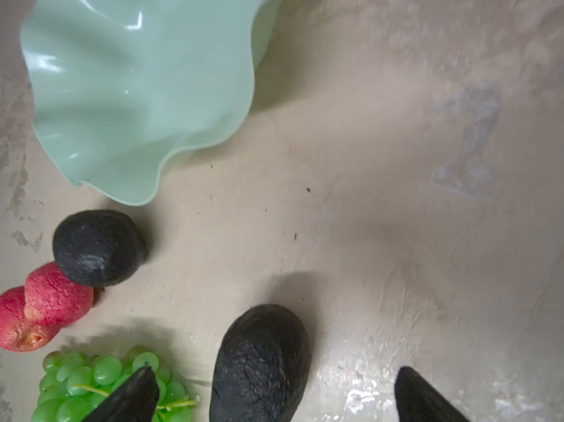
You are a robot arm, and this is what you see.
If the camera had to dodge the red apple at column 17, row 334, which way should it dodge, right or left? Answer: Right
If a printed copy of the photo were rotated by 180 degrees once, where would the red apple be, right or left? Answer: Right
